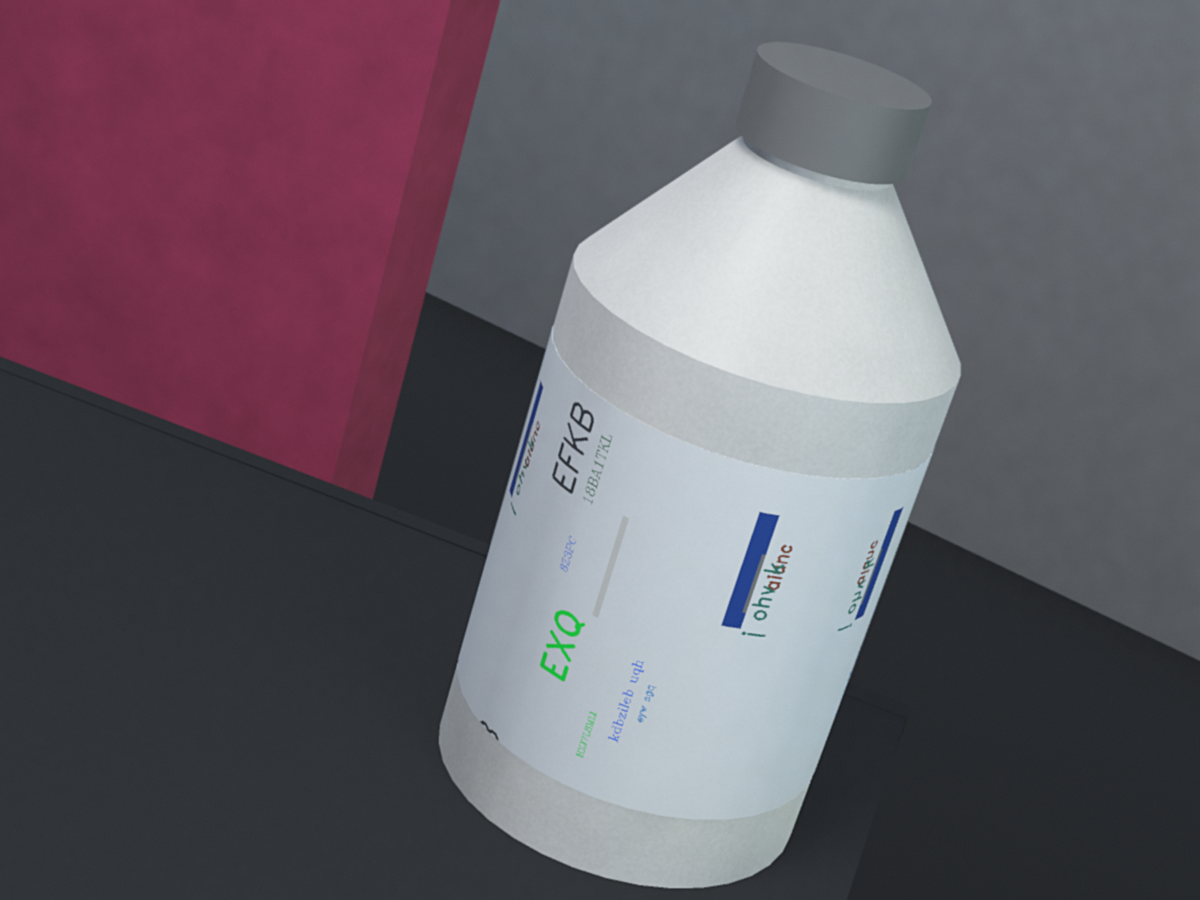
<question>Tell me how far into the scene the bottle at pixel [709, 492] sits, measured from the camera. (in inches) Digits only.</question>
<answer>14.1</answer>
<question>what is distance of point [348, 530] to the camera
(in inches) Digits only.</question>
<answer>18.9</answer>
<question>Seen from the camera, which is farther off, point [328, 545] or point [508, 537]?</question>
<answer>point [328, 545]</answer>
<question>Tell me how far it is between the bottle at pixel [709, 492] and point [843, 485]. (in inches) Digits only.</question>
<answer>0.9</answer>
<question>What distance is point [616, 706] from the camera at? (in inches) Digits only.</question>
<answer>14.8</answer>
